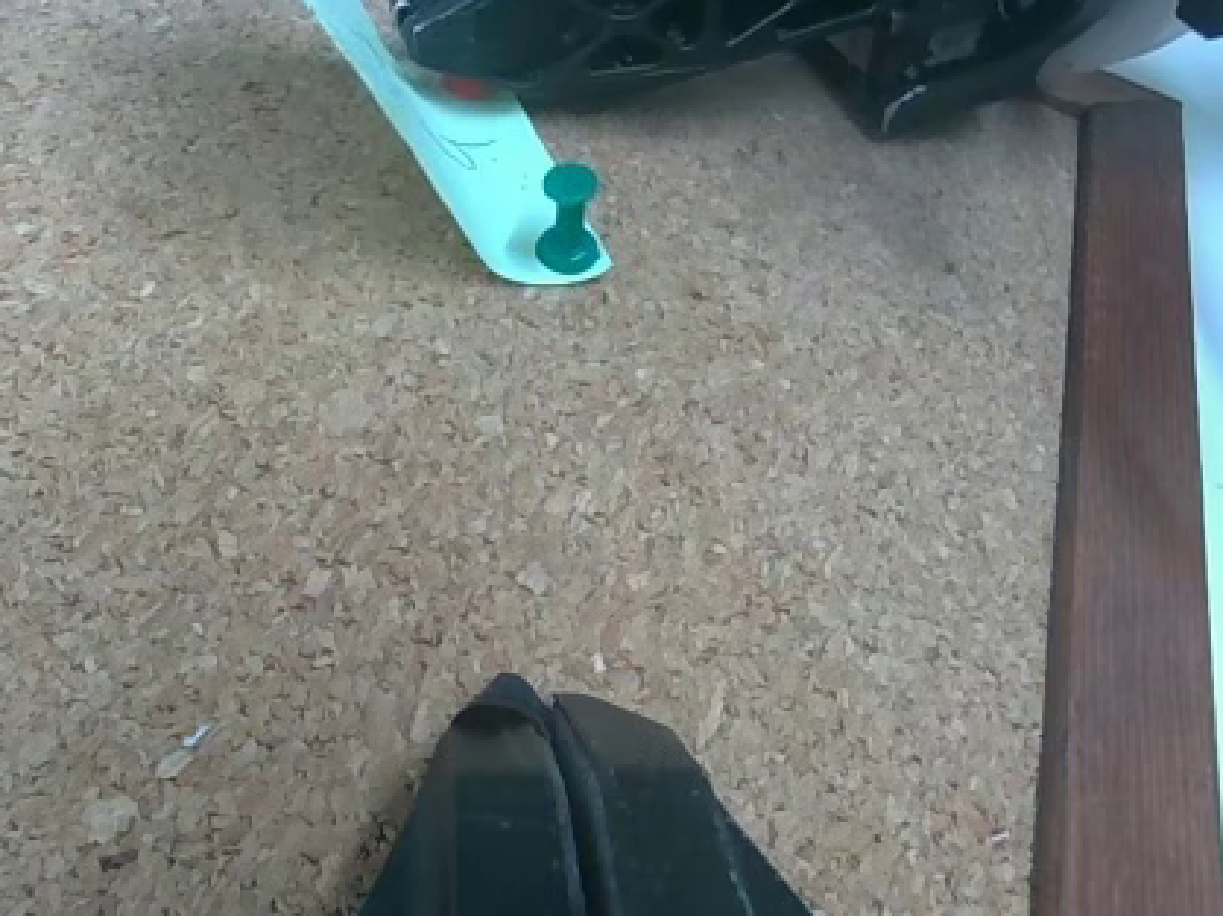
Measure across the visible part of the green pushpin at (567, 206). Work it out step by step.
Actual span ≈ 1.3 cm
Endpoints: (567, 165), (567, 273)
Span in pixels = 273 - 165 = 108 px
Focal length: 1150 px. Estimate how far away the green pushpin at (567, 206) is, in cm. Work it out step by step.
Distance from the camera = focal length × actual span / span in pixels = 1150 × 1.3 / 108 = 13.8 cm
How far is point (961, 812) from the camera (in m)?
0.111
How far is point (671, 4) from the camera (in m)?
0.152
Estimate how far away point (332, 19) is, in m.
0.165
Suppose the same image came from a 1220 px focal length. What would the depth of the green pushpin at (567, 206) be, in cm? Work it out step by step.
Distance from the camera = focal length × actual span / span in pixels = 1220 × 1.3 / 108 = 14.7 cm
